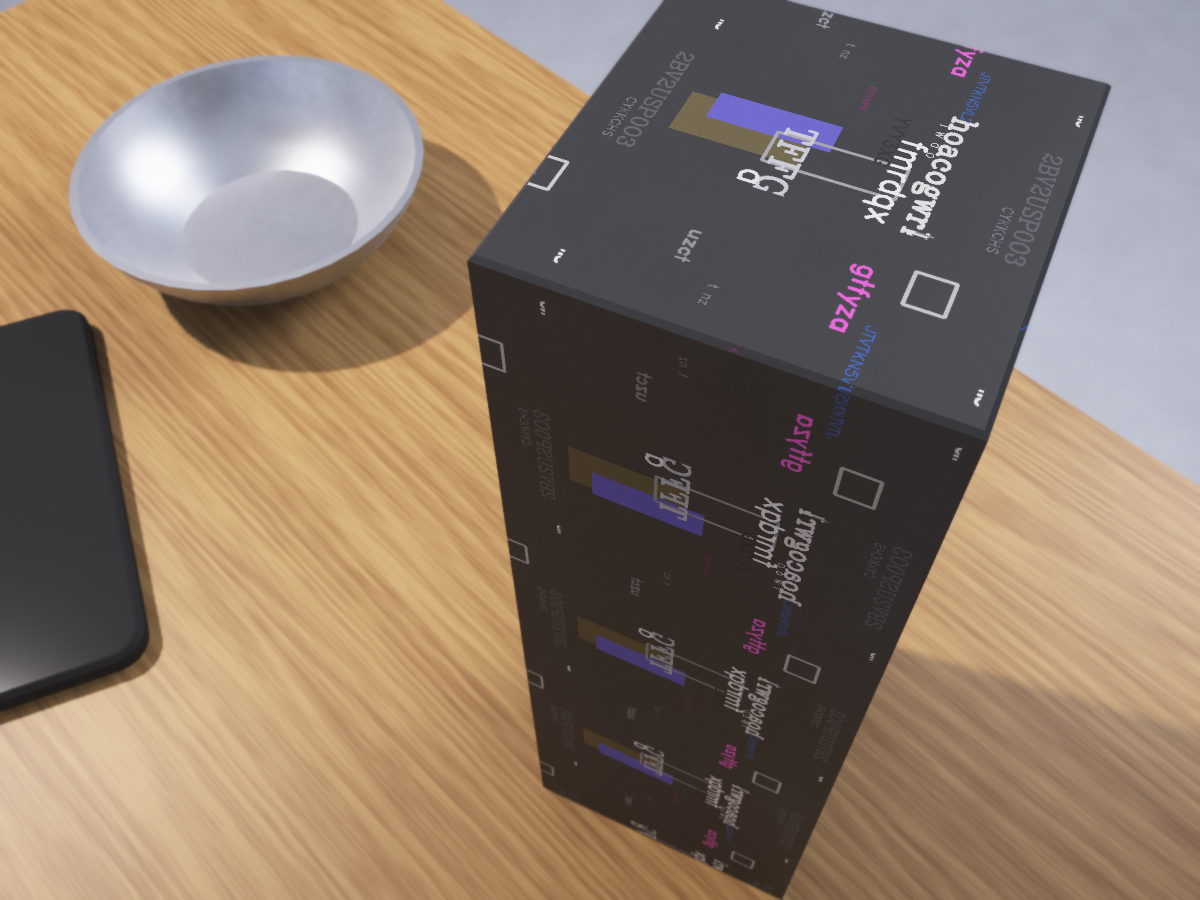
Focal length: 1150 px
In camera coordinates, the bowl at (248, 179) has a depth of 45.6 centimetres.
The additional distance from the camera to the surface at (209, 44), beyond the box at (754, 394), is 36.8 centimetres.
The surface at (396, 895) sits 30.1 centimetres from the camera.
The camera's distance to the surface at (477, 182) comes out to 46.0 centimetres.
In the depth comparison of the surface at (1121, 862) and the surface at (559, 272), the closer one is the surface at (559, 272).
